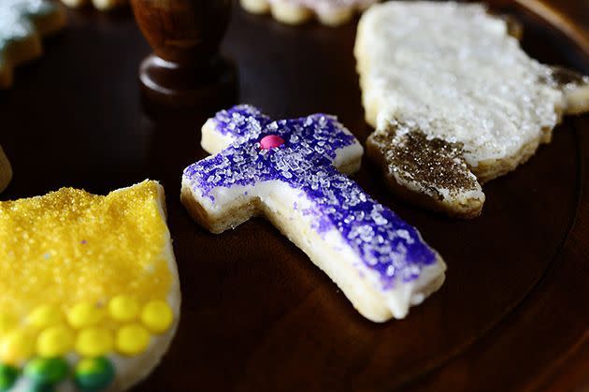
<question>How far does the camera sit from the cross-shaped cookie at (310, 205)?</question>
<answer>26.7 cm</answer>
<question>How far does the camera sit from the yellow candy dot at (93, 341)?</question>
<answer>23.7 cm</answer>
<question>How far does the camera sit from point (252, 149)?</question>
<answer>28.3 cm</answer>
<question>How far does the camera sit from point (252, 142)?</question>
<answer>28.5 cm</answer>
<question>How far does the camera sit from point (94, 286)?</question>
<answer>24.7 cm</answer>
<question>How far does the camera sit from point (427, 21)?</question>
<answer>34.9 cm</answer>
